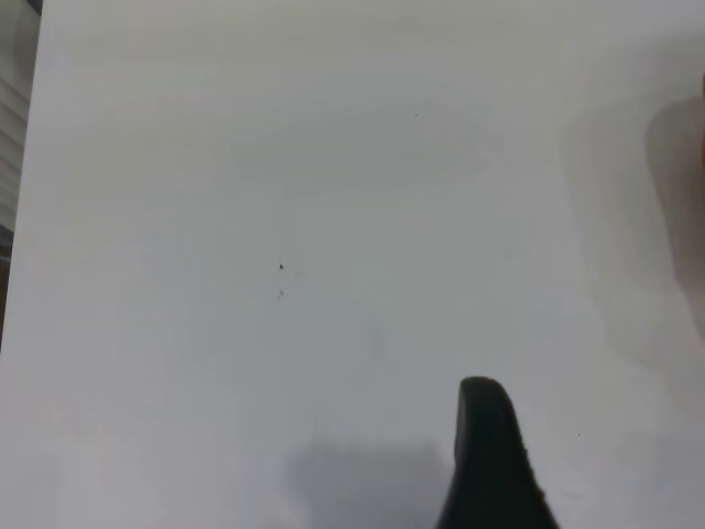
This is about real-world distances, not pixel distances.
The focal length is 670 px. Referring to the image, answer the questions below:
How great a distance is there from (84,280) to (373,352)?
0.652ft

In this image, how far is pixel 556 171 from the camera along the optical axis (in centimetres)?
47.0

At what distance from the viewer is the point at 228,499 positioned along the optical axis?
405mm

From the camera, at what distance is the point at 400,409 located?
1.380ft

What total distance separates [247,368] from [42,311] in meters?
0.142

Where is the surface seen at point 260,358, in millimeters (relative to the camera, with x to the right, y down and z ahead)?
(-64, 56, 433)

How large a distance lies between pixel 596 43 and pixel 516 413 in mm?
282

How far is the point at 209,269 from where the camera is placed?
45.3 cm

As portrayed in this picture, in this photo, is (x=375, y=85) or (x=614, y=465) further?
(x=375, y=85)

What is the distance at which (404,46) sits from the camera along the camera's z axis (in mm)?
508

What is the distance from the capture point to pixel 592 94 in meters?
0.489

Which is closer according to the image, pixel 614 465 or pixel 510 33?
pixel 614 465

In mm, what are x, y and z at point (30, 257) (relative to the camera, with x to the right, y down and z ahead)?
(-222, -10, 459)

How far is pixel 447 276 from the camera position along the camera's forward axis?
17.65 inches

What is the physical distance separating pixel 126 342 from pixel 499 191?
0.269m

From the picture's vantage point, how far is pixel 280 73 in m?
0.503

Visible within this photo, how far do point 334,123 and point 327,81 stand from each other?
3.7cm

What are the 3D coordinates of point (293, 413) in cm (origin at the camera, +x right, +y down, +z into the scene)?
(-4.2, 8.9, 42.1)

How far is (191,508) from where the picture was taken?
0.404 meters

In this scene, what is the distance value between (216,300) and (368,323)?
4.01 inches
